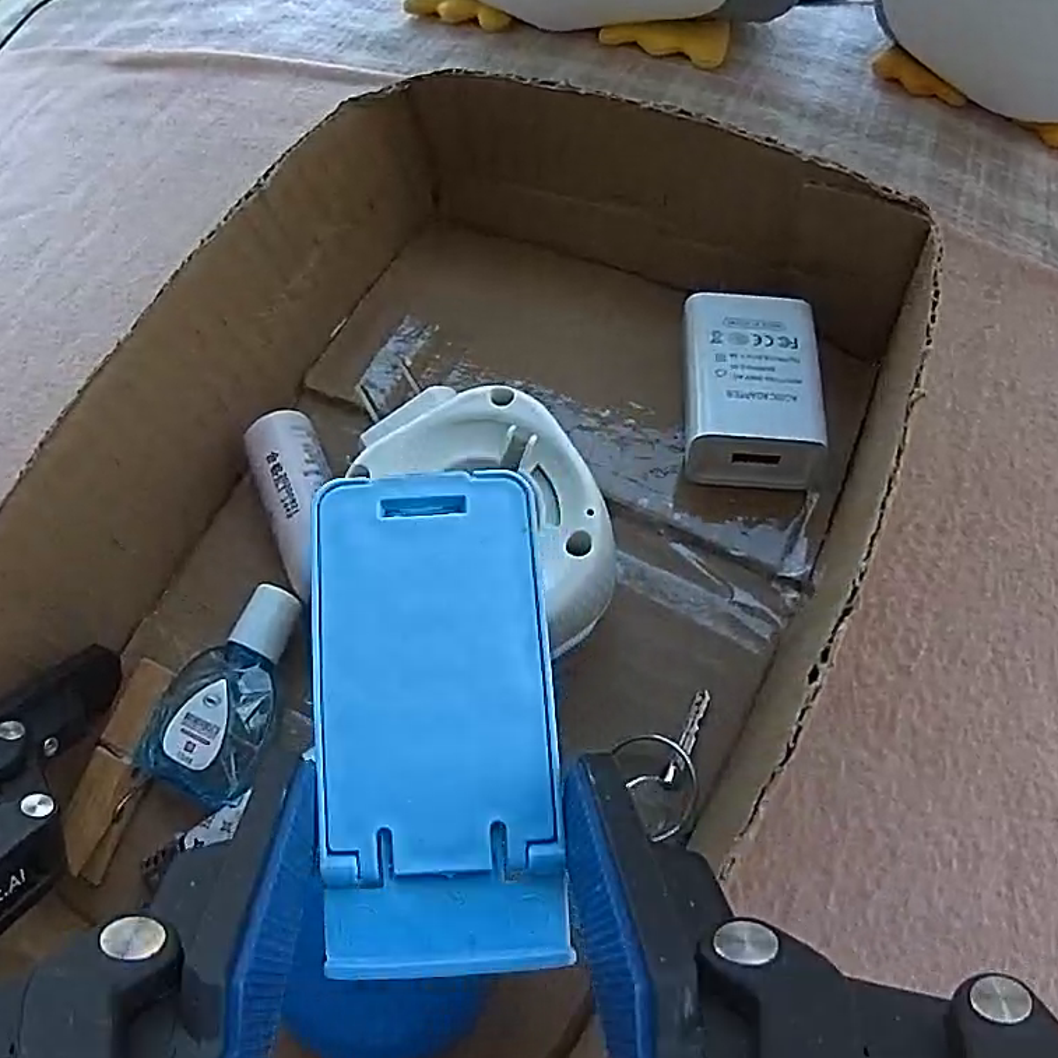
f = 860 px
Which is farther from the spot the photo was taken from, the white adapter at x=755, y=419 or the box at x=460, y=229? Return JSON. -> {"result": "box"}
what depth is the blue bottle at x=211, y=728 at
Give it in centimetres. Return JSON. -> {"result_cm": 19.3}
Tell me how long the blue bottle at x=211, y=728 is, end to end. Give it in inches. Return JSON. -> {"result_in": 2.1}
